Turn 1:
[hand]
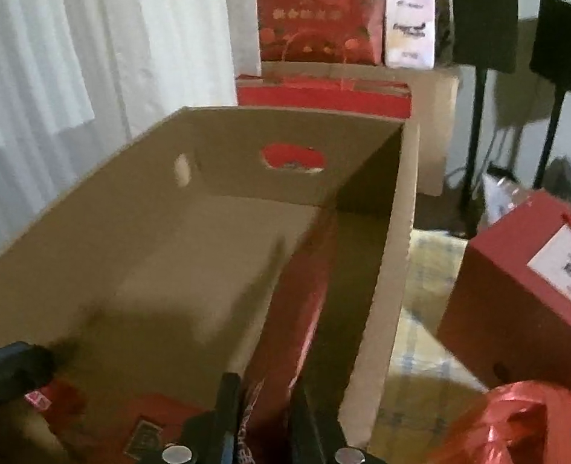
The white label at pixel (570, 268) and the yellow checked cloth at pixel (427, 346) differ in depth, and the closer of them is the white label.
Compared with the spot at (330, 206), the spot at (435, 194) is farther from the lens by 36.2 cm.
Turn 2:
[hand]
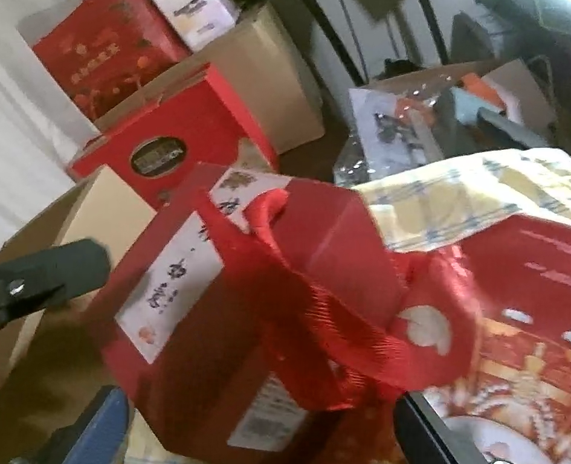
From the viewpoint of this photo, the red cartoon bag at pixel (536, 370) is 12.9 cm away.
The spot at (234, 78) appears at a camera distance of 59.9 cm.
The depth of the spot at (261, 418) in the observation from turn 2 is 13.2 cm.
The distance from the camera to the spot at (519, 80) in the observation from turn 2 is 51.7 cm.
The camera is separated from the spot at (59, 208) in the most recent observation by 32.4 cm.
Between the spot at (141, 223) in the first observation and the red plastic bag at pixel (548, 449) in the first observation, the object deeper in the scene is the spot at (141, 223) in the first observation.
